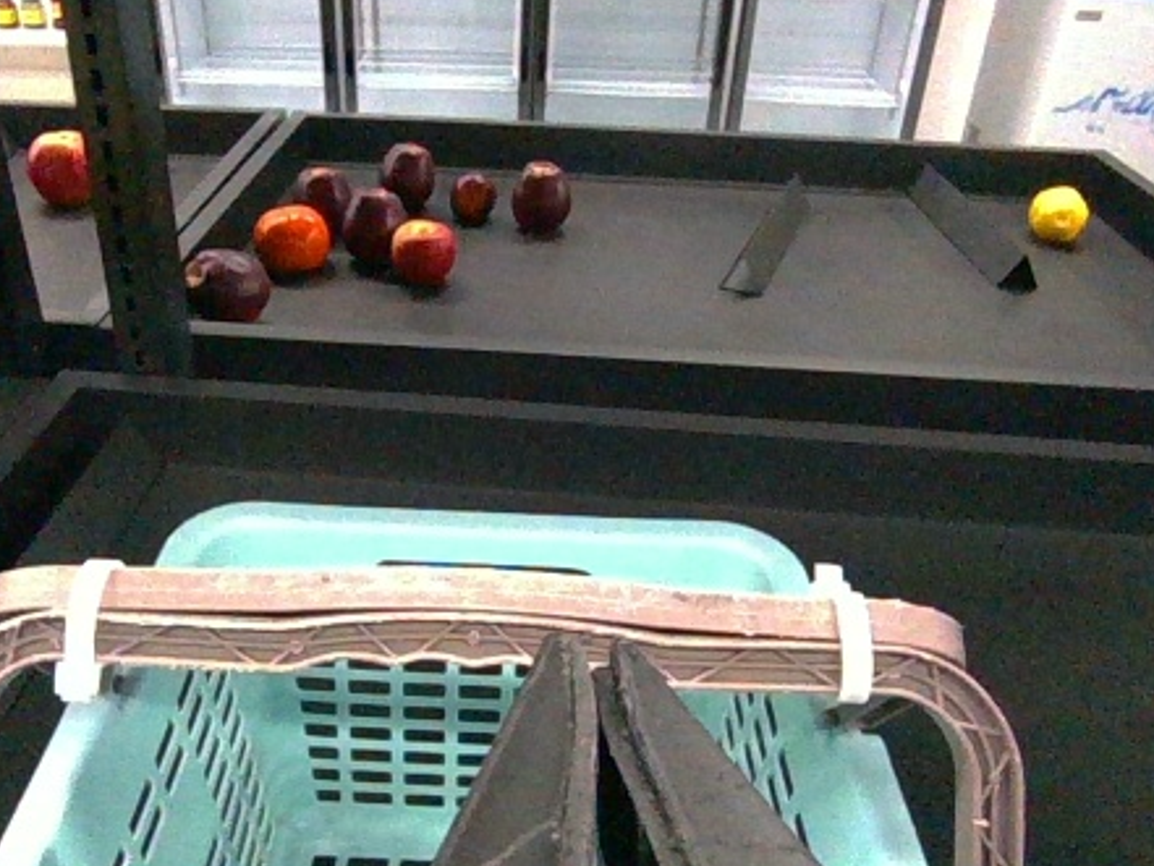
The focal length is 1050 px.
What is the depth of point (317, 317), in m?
1.149
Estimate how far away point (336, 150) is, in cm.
159.1
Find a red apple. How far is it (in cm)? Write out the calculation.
Pixel: (425, 244)
Edges: (425, 221), (425, 286)
Size in the image = 286 - 221 = 65 px
Physical size ≈ 7.5 cm
Depth = focal length * physical size / size in the image = 1050 * 7.5 / 65 = 121.2 cm
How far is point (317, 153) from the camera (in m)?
1.590
